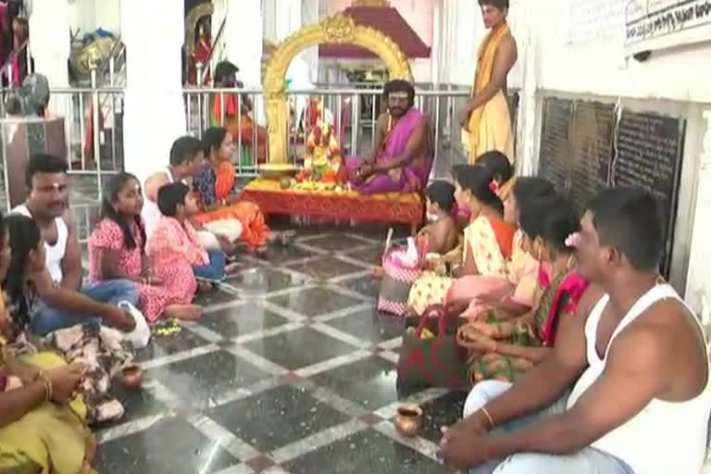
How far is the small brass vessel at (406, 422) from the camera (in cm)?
293.9
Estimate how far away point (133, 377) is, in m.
3.293
